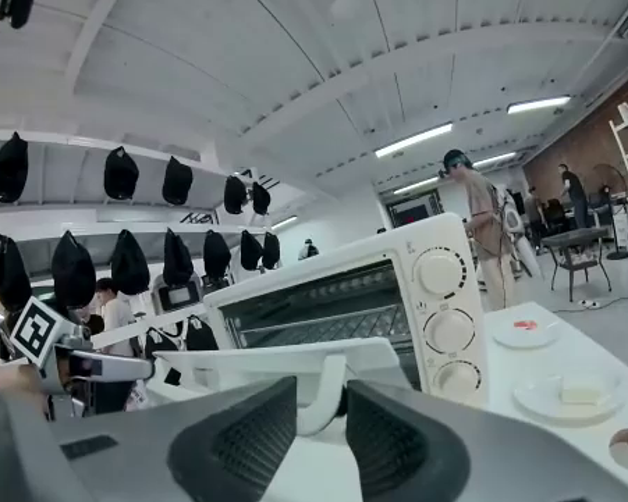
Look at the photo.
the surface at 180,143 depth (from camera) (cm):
181.5
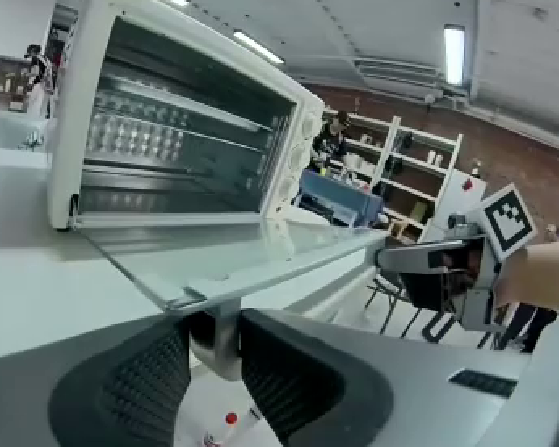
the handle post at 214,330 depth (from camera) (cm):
10.3
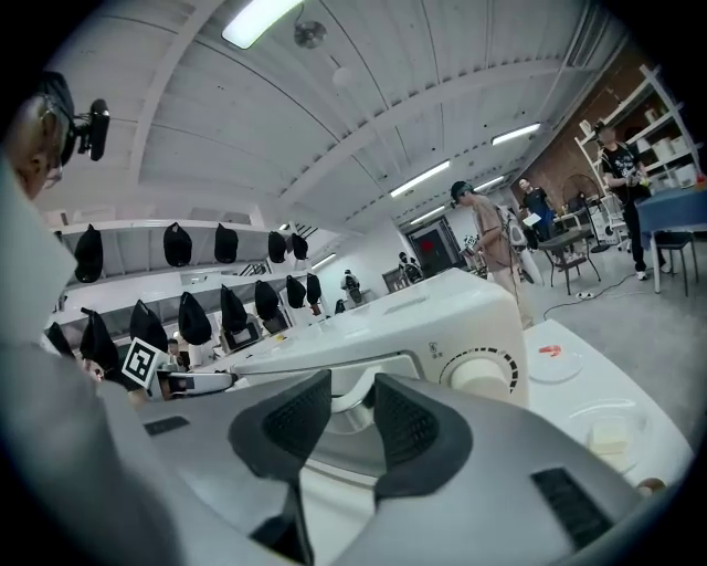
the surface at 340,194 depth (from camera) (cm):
288.6
